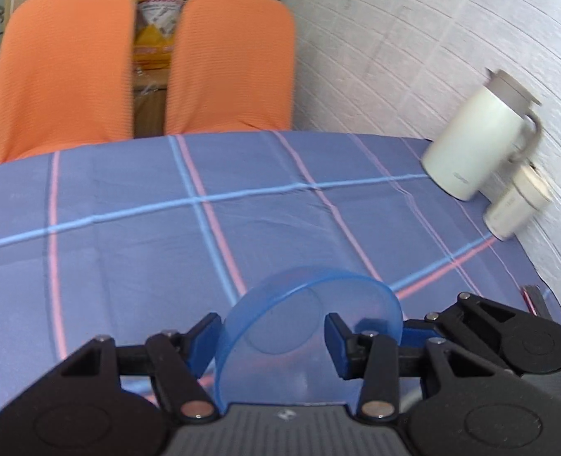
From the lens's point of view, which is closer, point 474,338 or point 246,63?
point 474,338

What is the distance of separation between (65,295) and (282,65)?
824 millimetres

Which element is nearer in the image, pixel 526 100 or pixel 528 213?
pixel 526 100

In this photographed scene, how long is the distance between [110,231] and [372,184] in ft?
1.149

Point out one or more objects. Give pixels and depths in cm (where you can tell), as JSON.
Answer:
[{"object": "white jug", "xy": [474, 144], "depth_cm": 44.9}, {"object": "blue bowl", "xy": [280, 321]}, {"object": "checked tablecloth", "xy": [115, 239], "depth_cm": 24.5}]

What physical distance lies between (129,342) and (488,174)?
0.612 metres

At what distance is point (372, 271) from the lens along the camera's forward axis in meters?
0.320

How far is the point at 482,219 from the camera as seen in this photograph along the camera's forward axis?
1.675 feet

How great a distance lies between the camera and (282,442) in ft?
0.155

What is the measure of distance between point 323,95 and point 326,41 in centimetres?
19.3

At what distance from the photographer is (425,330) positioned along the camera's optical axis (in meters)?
0.170

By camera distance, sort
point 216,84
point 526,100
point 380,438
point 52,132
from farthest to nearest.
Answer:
point 216,84, point 52,132, point 526,100, point 380,438

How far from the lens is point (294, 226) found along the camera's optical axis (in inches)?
12.89

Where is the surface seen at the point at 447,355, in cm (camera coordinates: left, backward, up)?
(-5.3, -8.1, -4.0)

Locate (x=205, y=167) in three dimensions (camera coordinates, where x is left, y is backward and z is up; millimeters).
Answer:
(86, -343, 70)

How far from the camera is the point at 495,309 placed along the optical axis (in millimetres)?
160

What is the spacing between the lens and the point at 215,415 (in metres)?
0.056

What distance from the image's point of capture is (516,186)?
427 mm
